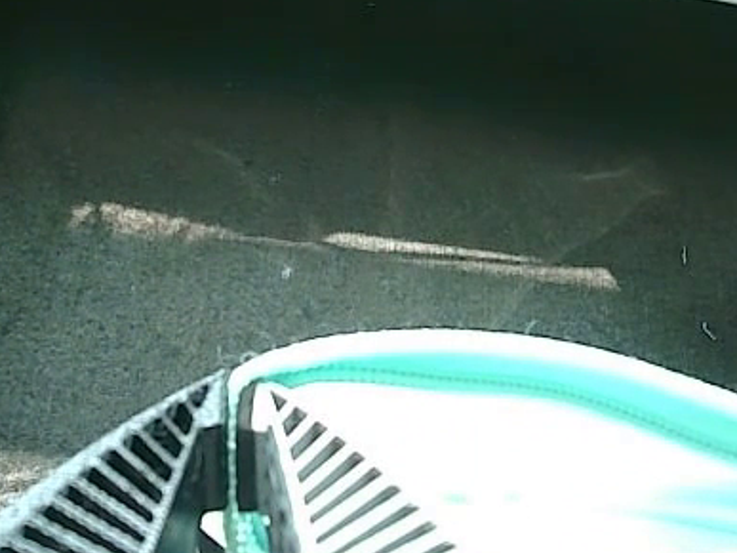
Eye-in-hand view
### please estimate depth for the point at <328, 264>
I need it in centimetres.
31.7

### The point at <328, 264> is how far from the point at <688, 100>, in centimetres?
16.2

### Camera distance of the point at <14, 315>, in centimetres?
29.8

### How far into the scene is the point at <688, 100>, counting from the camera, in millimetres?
355

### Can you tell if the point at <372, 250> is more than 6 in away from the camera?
yes

